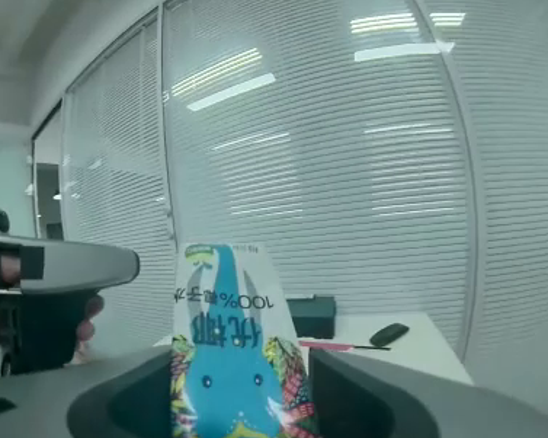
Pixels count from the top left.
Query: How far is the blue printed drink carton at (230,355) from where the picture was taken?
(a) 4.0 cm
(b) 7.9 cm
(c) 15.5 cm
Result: b
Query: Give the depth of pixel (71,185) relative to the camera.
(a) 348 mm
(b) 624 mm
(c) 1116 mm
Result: c
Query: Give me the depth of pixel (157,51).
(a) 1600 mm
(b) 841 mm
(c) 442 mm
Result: b
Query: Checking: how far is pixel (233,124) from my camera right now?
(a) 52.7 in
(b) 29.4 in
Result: b
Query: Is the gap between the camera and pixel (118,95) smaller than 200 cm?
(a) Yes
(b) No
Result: a
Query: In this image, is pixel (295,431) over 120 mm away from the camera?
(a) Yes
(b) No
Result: b
